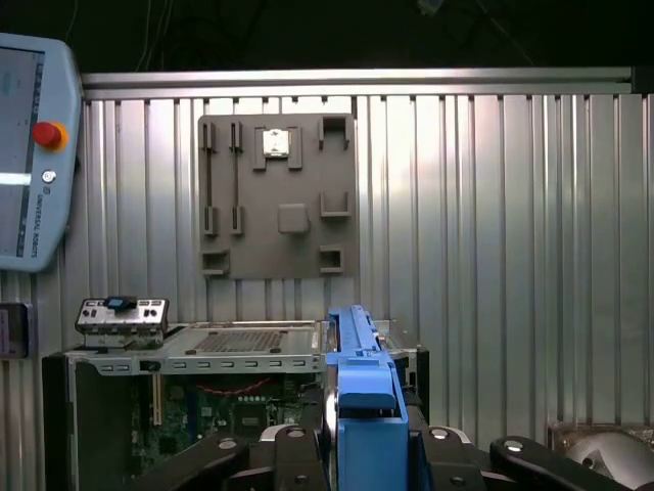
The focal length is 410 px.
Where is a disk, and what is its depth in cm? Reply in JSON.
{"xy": [364, 394], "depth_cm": 12.0}
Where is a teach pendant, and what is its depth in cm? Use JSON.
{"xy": [31, 152], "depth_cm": 50.5}
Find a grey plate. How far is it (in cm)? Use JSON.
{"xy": [279, 194], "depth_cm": 53.5}
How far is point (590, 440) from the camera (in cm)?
53.3
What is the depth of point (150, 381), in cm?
52.6
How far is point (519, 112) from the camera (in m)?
0.55
